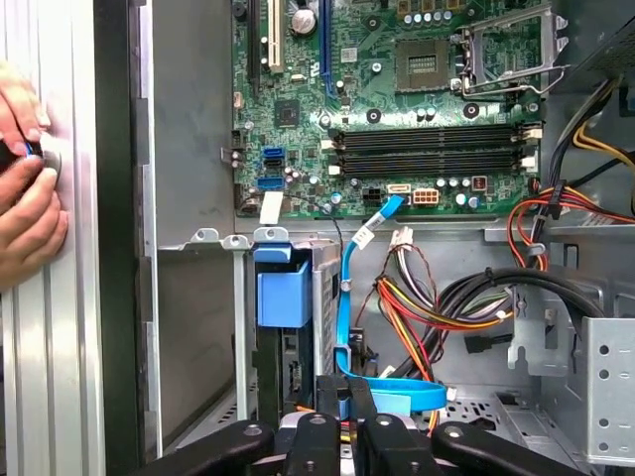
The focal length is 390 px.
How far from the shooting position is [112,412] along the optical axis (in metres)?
0.189

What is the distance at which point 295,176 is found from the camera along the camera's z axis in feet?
1.040

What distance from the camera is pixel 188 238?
0.270 metres

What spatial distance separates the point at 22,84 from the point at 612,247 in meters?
0.470

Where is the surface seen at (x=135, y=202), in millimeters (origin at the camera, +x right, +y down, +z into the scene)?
(-86, -20, 187)

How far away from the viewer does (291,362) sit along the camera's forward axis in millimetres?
193

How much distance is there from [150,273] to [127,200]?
0.036 metres

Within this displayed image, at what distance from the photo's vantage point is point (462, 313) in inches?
11.87

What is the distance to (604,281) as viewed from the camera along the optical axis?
0.688 feet

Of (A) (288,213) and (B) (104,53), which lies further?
(A) (288,213)

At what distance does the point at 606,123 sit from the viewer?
0.958 ft

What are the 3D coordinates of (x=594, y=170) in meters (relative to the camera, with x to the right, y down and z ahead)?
(0.212, -0.057, 0.294)

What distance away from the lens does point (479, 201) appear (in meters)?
0.295

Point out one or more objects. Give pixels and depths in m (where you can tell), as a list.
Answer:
- light-blue flat cable [346, 298]
- motherboard [397, 99]: 0.311 m

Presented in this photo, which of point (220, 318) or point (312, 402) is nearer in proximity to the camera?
point (312, 402)

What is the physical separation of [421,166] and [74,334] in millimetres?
370

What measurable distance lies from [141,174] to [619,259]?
0.240 m

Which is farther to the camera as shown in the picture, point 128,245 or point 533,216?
point 533,216
